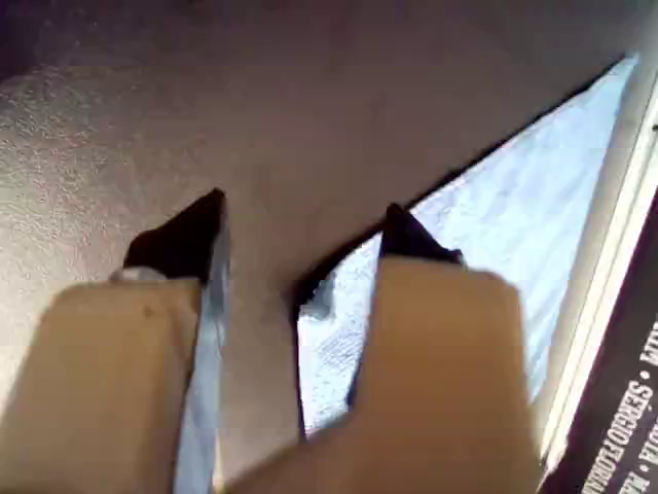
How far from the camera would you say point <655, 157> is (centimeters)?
About 46.9 centimeters.

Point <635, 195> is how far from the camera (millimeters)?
About 483 millimeters.

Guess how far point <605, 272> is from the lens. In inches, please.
About 20.9 inches.

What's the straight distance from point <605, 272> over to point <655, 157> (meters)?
About 0.120 meters.

